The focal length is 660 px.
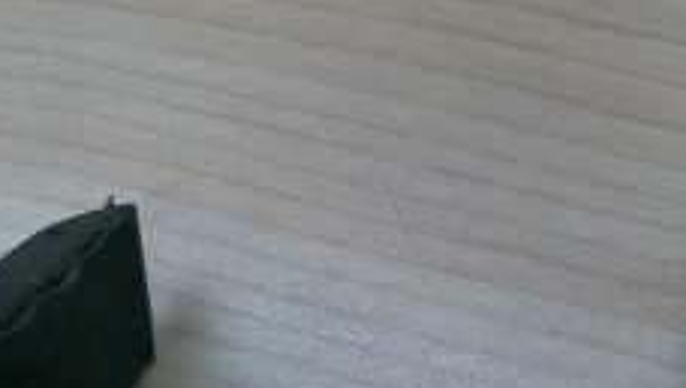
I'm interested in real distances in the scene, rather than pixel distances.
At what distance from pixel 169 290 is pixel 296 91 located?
4.0 centimetres

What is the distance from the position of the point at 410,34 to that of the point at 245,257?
5.1 cm

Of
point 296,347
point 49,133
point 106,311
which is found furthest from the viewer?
point 49,133

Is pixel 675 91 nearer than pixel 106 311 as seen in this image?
No

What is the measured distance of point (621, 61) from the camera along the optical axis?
0.371ft

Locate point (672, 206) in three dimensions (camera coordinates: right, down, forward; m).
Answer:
(0.053, 0.002, 0.100)

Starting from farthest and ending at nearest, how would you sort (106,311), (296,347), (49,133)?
1. (49,133)
2. (296,347)
3. (106,311)

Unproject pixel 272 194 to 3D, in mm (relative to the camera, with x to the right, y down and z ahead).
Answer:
(-11, 0, 108)

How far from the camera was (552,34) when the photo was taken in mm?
117

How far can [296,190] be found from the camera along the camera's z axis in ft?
0.35

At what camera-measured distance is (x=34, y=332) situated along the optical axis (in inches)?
2.51

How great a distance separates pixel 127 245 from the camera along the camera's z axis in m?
0.08

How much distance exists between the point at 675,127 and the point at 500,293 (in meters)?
0.04

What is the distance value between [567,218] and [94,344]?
6.9 centimetres

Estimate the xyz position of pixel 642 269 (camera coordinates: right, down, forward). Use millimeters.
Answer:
(46, 12, 96)

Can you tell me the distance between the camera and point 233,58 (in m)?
0.12

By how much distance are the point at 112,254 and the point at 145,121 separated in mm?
45

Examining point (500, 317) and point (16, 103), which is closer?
point (500, 317)

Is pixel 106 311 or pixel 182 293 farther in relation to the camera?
pixel 182 293

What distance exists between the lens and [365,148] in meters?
0.11

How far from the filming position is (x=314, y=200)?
0.11m

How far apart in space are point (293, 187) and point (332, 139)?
1.1 cm

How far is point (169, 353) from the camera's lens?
9.8 centimetres
